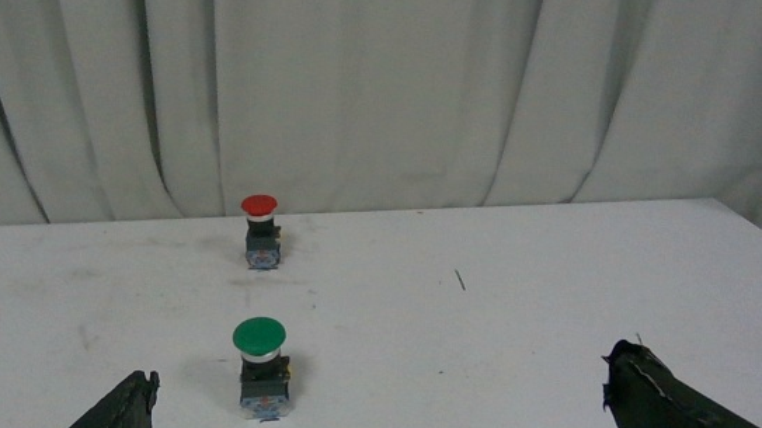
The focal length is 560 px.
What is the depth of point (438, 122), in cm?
64.1
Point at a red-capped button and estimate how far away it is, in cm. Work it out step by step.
Pixel: (258, 205)
Edges: (242, 205), (277, 205)
Apparent size = 277 - 242 = 35 px
True size ≈ 3.7 cm
Distance = focal length * true size / apparent size = 560 * 3.7 / 35 = 59.2 cm
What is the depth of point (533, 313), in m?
0.535
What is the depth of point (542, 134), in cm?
65.4
